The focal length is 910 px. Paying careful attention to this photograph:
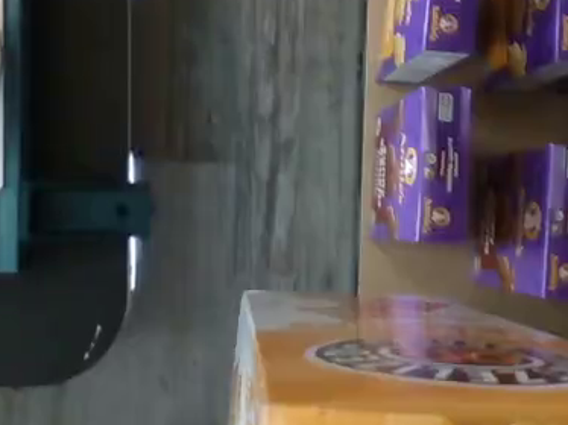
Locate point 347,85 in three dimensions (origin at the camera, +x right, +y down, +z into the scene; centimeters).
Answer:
(7.5, -15.0, 107.6)

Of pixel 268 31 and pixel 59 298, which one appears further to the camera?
pixel 268 31

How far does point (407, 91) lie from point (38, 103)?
1.436 ft

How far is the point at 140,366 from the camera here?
41.30 inches

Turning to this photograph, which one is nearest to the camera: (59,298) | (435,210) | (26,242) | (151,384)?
(26,242)

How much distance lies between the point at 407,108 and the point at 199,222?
30.8 cm

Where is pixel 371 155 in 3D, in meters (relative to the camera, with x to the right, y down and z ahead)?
(0.096, -0.062, 1.001)

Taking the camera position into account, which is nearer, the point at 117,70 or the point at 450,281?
the point at 117,70

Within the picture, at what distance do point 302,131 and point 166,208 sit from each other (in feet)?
0.602

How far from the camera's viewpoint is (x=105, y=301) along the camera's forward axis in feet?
2.360

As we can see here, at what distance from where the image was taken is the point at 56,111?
716 millimetres

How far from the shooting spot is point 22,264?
66.0 cm

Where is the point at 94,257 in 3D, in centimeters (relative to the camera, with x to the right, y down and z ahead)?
(-14.8, 3.5, 71.6)

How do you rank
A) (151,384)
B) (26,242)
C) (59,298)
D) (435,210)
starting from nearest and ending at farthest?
(26,242), (59,298), (435,210), (151,384)

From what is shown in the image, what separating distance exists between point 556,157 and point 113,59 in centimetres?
39.9

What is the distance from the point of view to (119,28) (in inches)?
28.57

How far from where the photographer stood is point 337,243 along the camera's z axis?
1.075 m

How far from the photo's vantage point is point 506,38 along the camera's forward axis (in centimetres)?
94.5

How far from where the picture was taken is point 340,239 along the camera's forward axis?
1.075 meters

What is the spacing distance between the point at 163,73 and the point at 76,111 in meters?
0.345

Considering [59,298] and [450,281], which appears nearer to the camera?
[59,298]

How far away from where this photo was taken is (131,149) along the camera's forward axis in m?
0.745

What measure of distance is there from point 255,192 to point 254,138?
0.204 feet
